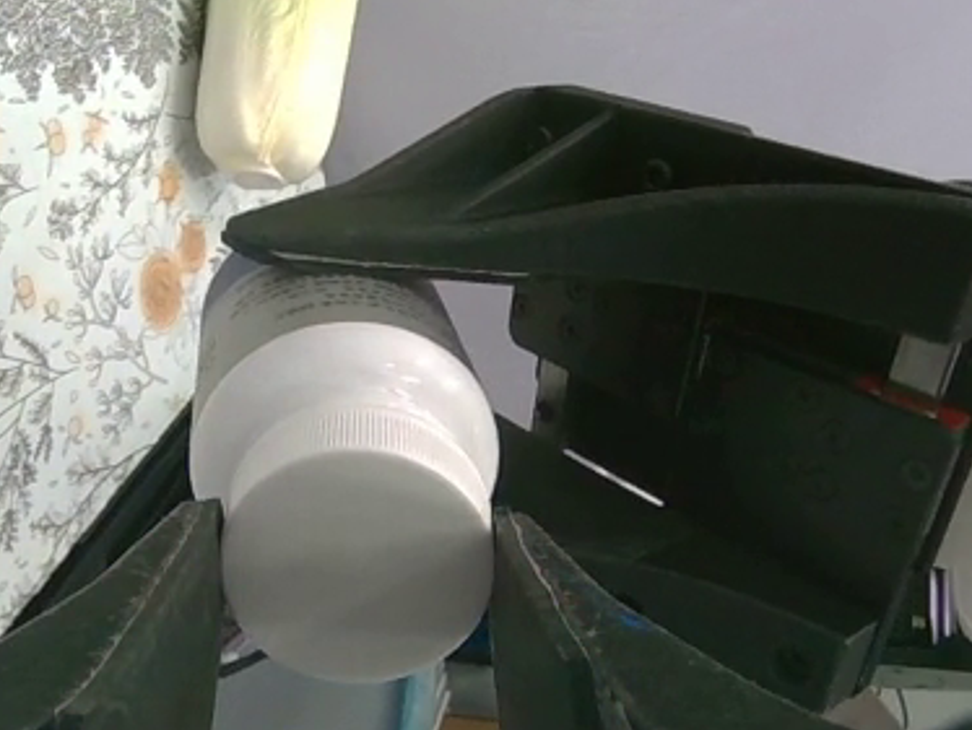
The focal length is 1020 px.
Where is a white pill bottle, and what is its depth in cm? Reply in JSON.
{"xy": [344, 429], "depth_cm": 13.7}
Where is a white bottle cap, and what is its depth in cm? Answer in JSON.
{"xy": [354, 559], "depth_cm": 14.0}
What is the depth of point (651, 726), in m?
0.07
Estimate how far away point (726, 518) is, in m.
0.20
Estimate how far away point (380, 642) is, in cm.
14.5
